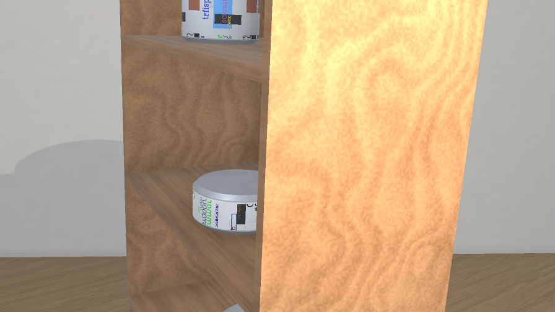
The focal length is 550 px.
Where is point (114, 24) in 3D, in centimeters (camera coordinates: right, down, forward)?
(-77.5, -62.8, 261.6)

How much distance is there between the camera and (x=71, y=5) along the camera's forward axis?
8.438ft

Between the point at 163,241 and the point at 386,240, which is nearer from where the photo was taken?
the point at 386,240

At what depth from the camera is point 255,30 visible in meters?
0.51

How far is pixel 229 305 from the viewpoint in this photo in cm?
64.7

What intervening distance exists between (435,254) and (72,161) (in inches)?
103.10

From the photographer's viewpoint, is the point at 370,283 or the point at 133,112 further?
the point at 133,112

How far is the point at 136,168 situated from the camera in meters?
0.62

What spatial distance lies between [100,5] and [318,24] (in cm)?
251.3

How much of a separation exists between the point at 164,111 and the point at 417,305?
0.35 meters

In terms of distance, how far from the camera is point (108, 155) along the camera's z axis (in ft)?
9.11

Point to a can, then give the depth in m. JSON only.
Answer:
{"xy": [227, 201], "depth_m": 0.455}

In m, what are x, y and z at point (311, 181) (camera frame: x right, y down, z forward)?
(0.021, 0.016, 0.337)

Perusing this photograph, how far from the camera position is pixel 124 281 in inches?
104.57

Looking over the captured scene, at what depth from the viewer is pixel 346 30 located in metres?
0.32

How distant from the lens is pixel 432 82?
1.200 feet

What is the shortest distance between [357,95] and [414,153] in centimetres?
6.7

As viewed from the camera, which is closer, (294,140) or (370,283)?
(294,140)
